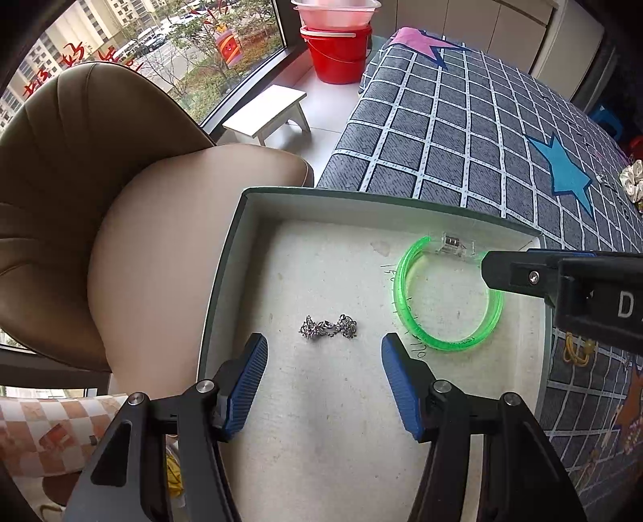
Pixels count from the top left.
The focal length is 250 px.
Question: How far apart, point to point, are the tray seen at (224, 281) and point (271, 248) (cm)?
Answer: 4.4 centimeters.

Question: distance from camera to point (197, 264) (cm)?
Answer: 30.6 centimeters.

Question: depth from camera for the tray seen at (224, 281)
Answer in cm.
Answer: 13.7 centimeters.

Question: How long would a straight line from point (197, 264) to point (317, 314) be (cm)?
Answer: 23.0 centimeters.

